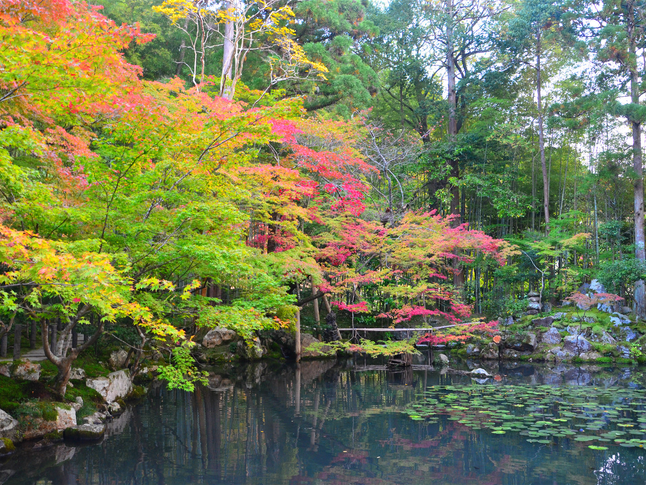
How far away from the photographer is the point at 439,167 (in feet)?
55.5

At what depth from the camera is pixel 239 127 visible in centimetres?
548

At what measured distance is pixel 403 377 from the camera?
1094 centimetres

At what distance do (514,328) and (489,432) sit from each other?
8669 millimetres

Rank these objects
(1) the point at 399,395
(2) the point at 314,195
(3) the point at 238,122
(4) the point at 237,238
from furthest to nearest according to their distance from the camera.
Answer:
(2) the point at 314,195 > (1) the point at 399,395 > (4) the point at 237,238 > (3) the point at 238,122

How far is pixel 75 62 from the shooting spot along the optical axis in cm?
380

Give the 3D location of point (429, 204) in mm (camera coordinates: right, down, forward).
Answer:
(4247, -1536, 18277)

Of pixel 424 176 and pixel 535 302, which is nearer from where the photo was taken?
pixel 535 302

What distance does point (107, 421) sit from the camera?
6.67 metres

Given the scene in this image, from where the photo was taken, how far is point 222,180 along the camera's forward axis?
6908 mm

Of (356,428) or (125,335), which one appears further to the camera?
(125,335)

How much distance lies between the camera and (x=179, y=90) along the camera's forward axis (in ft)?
33.2

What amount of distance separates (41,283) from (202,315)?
2.70 metres

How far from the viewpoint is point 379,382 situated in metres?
10.2

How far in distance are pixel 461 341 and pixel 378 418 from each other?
8689 mm

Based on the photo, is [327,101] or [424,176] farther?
[424,176]

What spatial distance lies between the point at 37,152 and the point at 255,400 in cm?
537

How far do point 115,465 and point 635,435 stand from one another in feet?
19.8

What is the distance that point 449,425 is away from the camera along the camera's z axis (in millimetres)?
6331

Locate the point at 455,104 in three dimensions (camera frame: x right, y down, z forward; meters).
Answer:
(5.02, -5.24, 17.35)

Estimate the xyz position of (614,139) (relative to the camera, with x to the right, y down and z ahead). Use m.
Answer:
(10.36, -3.64, 16.26)

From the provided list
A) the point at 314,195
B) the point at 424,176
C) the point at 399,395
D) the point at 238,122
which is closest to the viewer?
the point at 238,122

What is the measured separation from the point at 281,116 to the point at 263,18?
828 centimetres
